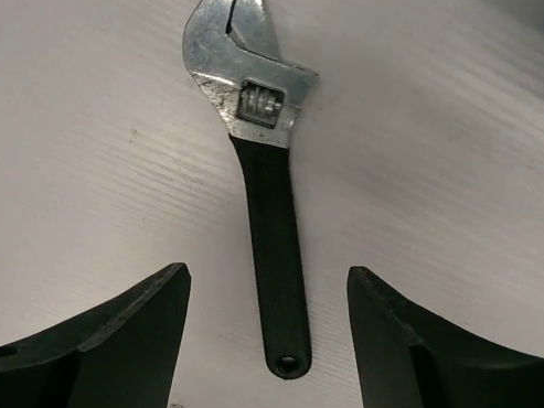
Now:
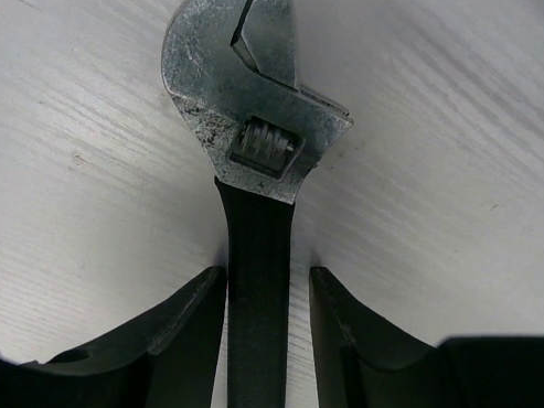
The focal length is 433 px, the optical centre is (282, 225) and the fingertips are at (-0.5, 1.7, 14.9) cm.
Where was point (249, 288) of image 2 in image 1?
[265, 222]
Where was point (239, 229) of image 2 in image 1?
[250, 173]
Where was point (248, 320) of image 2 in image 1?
[268, 256]
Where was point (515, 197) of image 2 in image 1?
[468, 129]
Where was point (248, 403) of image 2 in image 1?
[279, 335]
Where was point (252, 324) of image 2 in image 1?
[271, 261]
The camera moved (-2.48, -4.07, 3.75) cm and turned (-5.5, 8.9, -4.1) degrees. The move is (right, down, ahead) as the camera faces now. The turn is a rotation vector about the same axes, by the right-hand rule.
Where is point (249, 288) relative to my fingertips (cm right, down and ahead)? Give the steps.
Match in image 1: (265, 222)
Lens distortion: small
Without the rotation = (265, 222) rotated by (5.5, -8.9, 4.1) degrees = (198, 176)
Disparity in y = 176 − 288 = -112 px
Pixels from centre = 176 − 225 = -49 px
Depth = (focal length × move down − pixels from centre × move ahead) ÷ disparity = (433 × (-4.07) − (-49) × 3.75) ÷ (-112) = (-1762.31 − (-183.75)) ÷ (-112) = -1578.56 ÷ (-112) = 14.1 cm
Right of the camera = (x − centre x) × depth ÷ focal length = (249 − 282) × 14.1 ÷ 433 = -1.1 cm
Down from the camera = (y − centre y) × depth ÷ focal length = (288 − 225) × 14.1 ÷ 433 = 2.1 cm
Offset = (right, down, depth) − fingertips = (-1.1, 2.1, 14.1) − (-0.5, 1.7, 14.9) = (-0.6, 0.4, -0.8) cm
Between the fingers? yes
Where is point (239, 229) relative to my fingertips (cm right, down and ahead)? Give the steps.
Match in image 1: (250, 173)
Lens distortion: small
Without the rotation = (250, 173) rotated by (5.5, -8.9, 4.1) degrees = (185, 124)
Disparity in y = 124 − 229 = -105 px
Pixels from centre = 124 − 225 = -101 px
Depth = (focal length × move down − pixels from centre × move ahead) ÷ disparity = (433 × (-4.07) − (-101) × 3.75) ÷ (-105) = (-1762.31 − (-378.75)) ÷ (-105) = -1383.56 ÷ (-105) = 13.2 cm
Right of the camera = (x − centre x) × depth ÷ focal length = (239 − 282) × 13.2 ÷ 433 = -1.3 cm
Down from the camera = (y − centre y) × depth ÷ focal length = (229 − 225) × 13.2 ÷ 433 = 0.1 cm
Offset = (right, down, depth) − fingertips = (-1.3, 0.1, 13.2) − (-0.5, 1.7, 14.9) = (-0.8, -1.6, -1.7) cm
Between the fingers? no
